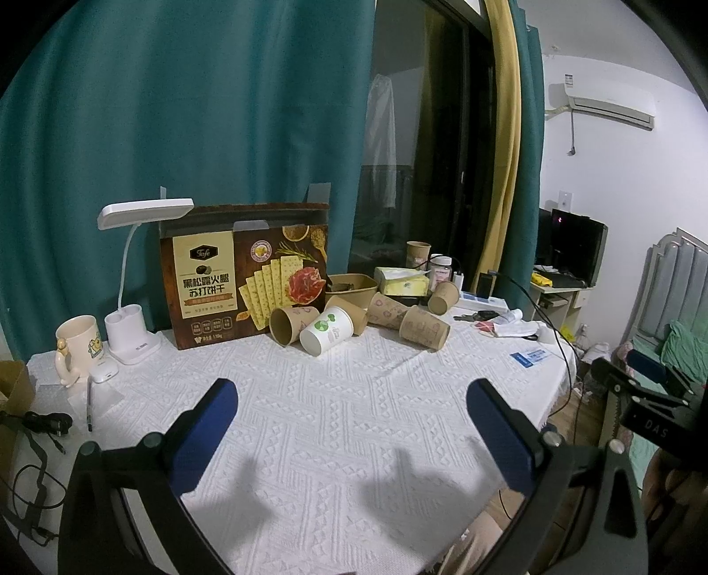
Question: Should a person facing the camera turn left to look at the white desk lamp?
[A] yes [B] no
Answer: [B]

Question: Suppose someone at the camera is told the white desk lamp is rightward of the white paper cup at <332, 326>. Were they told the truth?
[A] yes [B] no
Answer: [B]

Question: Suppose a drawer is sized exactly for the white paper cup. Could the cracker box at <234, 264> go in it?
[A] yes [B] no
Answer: [B]

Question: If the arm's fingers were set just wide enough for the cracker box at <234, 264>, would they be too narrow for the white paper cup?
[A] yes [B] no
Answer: [B]

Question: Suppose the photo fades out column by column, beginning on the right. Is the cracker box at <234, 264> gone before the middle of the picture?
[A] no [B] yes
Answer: [A]

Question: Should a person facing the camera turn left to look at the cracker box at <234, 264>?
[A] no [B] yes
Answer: [A]

